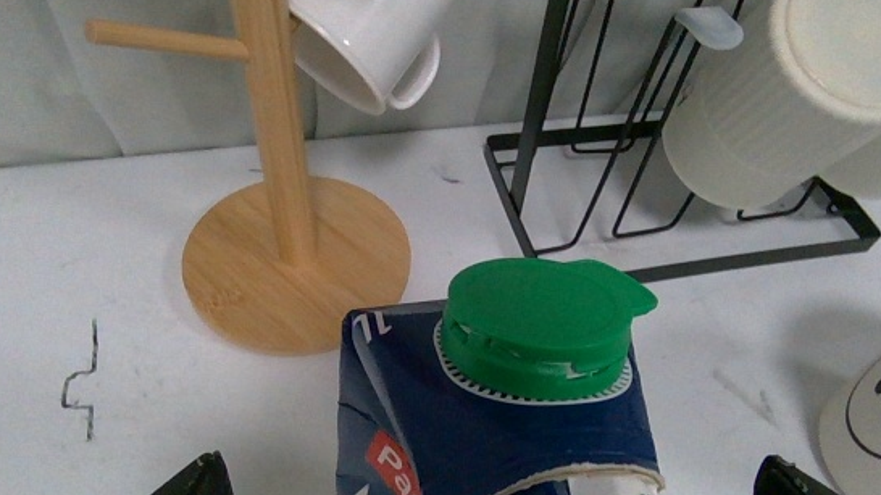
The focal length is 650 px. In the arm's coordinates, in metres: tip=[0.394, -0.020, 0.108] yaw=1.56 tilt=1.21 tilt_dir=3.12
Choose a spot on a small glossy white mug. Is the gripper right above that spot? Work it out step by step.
Small glossy white mug: pixel (878, 426)
Where the gripper would land: (478, 460)
Error right in the image ≈ 0.195 m
Error up in the image ≈ 0.094 m
Image right, in the arm's axes = (cos(yaw), sin(yaw)) = (cos(1.56), sin(1.56)) = (0.011, 1.000)
Image up, in the arm's axes = (-sin(yaw), cos(yaw)) = (-1.000, 0.011)
Move = error right * image right + error up * image up = 0.195 * (0.011, 1.000) + 0.094 * (-1.000, 0.011) = (-0.092, 0.196) m
Goal = tip + move = (0.394, -0.020) + (-0.092, 0.196) = (0.302, 0.176) m
Distance to move = sqrt((-0.092)^2 + 0.196^2) = 0.217 m
Lined up (within 0.02 m)? 0.217 >= 0.02, so no
